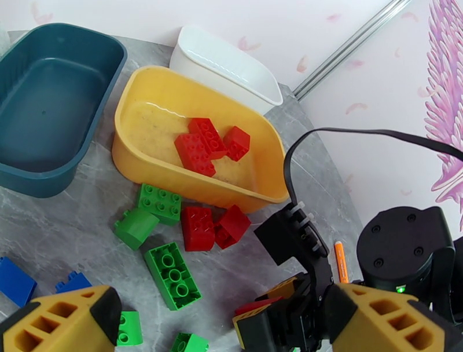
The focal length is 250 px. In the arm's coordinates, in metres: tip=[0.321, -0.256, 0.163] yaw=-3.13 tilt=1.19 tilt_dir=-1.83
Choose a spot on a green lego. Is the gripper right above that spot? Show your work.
Green lego: at (171, 274)
Going straight down, the gripper lands at: (139, 312)
Gap right in the image ≈ 0.031 m
Gap up in the image ≈ 0.046 m
Image right, in the arm's axes = (cos(yaw), sin(yaw)) = (cos(-3.13), sin(-3.13)) = (-1.000, -0.012)
Image up, in the arm's axes = (-sin(yaw), cos(yaw)) = (0.012, -1.000)
Move = gap right × image right + gap up × image up = 0.031 × (-1.000, -0.012) + 0.046 × (0.012, -1.000) = (-0.030, -0.046) m
Goal = tip + move = (0.321, -0.256) + (-0.030, -0.046) = (0.291, -0.302) m
Length of the move = √((-0.030)² + (-0.046)²) = 0.055 m
Lined up (within 0.02 m)? 0.055 ≥ 0.02, so no
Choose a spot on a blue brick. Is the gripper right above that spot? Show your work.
Blue brick: at (77, 281)
Going straight down, the gripper lands at: (139, 312)
Gap right in the image ≈ -0.060 m
Gap up in the image ≈ 0.013 m
Image right, in the arm's axes = (cos(yaw), sin(yaw)) = (cos(-3.13), sin(-3.13)) = (-1.000, -0.012)
Image up, in the arm's axes = (-sin(yaw), cos(yaw)) = (0.012, -1.000)
Move = gap right × image right + gap up × image up = -0.060 × (-1.000, -0.012) + 0.013 × (0.012, -1.000) = (0.060, -0.012) m
Goal = tip + move = (0.321, -0.256) + (0.060, -0.012) = (0.381, -0.268) m
Length of the move = √(0.060² + (-0.012)²) = 0.061 m
Lined up (within 0.02 m)? 0.061 ≥ 0.02, so no
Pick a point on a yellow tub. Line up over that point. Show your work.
Yellow tub: at (160, 99)
Going straight down, the gripper lands at: (139, 312)
Gap right in the image ≈ -0.026 m (measured in the arm's xy plane; from this camera angle, the point appears right of the landing spot)
Gap up in the image ≈ 0.280 m
Image right, in the arm's axes = (cos(yaw), sin(yaw)) = (cos(-3.13), sin(-3.13)) = (-1.000, -0.012)
Image up, in the arm's axes = (-sin(yaw), cos(yaw)) = (0.012, -1.000)
Move = gap right × image right + gap up × image up = -0.026 × (-1.000, -0.012) + 0.280 × (0.012, -1.000) = (0.029, -0.280) m
Goal = tip + move = (0.321, -0.256) + (0.029, -0.280) = (0.350, -0.536) m
Length of the move = √(0.029² + (-0.280)²) = 0.281 m
Lined up before moving (within 0.02 m)? 0.281 ≥ 0.02, so no
